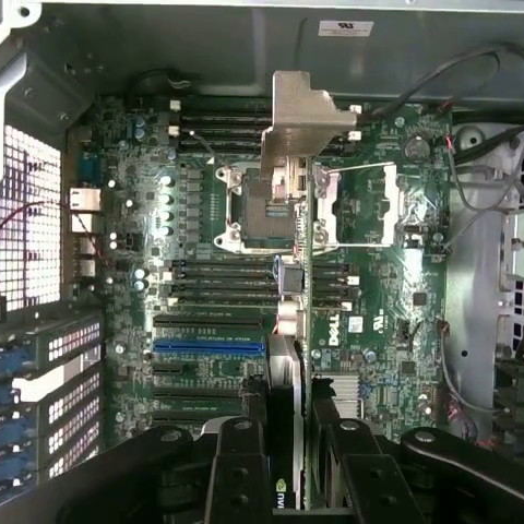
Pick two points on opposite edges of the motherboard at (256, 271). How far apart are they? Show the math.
Actual span ~ 28.3 cm
Edge pixels: (104, 271), (444, 271)
Span in the image = 444 - 104 = 340 px
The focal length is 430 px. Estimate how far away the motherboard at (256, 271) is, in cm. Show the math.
Distance from the camera = focal length * actual span / span in the image = 430 * 28.3 / 340 = 35.8 cm
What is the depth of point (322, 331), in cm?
36.0
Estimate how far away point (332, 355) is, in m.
0.360
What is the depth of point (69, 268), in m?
0.333
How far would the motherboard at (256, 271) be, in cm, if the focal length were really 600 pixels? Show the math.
Distance from the camera = focal length * actual span / span in the image = 600 * 28.3 / 340 = 49.9 cm
